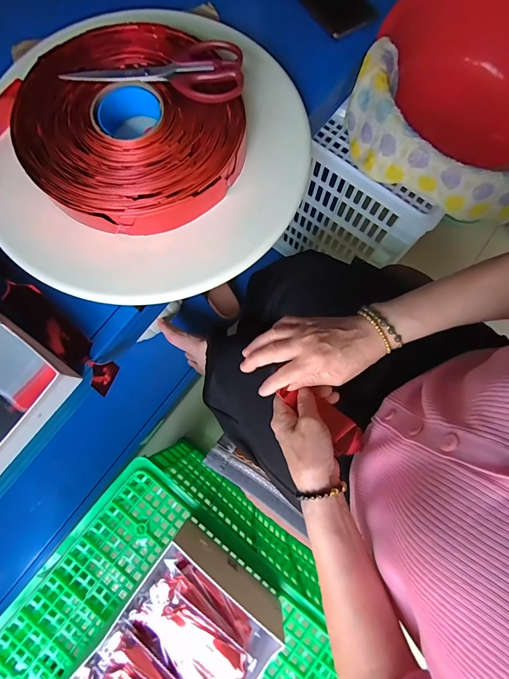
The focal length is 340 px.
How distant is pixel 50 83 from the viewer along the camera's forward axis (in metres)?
0.395

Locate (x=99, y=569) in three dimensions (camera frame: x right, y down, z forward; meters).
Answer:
(-0.258, 0.382, 0.563)

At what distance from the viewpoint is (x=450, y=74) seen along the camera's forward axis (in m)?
0.581

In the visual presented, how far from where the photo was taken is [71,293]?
39.0cm

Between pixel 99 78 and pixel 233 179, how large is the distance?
0.618 ft

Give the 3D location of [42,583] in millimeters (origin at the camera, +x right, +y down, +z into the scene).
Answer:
(-343, 396, 548)

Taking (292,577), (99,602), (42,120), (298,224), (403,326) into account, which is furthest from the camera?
(298,224)

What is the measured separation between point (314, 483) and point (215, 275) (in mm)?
247

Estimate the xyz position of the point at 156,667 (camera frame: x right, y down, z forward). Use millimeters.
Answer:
(-130, 436, 449)

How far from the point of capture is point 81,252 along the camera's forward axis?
0.390 metres

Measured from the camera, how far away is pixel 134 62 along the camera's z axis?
0.407 m

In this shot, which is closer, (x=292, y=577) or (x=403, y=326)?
(x=403, y=326)

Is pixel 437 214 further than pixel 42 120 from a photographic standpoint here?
Yes

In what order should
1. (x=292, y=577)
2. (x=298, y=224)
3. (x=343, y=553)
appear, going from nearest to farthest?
(x=343, y=553), (x=292, y=577), (x=298, y=224)

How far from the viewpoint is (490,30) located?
53.6cm

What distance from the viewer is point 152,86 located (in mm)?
393

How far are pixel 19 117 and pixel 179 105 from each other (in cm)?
17.9

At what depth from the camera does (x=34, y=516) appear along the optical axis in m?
0.832

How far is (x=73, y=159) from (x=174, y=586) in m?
0.563

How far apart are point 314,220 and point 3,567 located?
1083mm

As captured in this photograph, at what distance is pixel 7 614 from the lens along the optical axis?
1.840 ft

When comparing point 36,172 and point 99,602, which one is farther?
point 99,602

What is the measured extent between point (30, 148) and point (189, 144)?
173 millimetres
